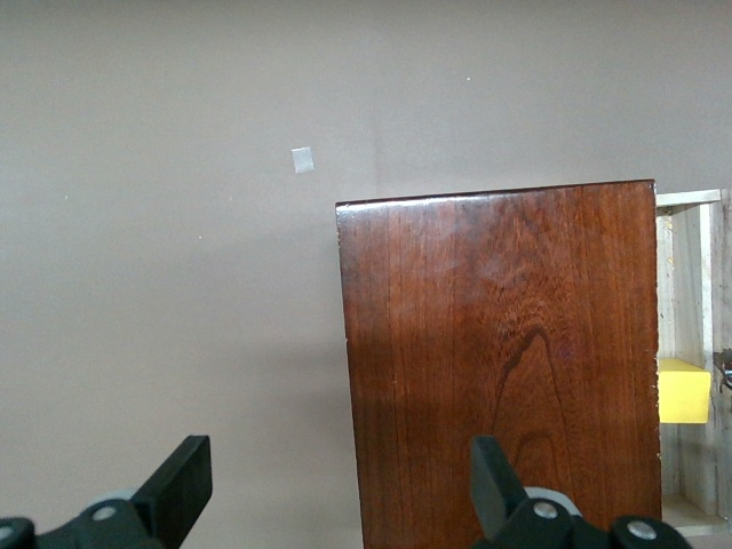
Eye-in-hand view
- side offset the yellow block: Right: 30 cm
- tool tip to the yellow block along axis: 24 cm
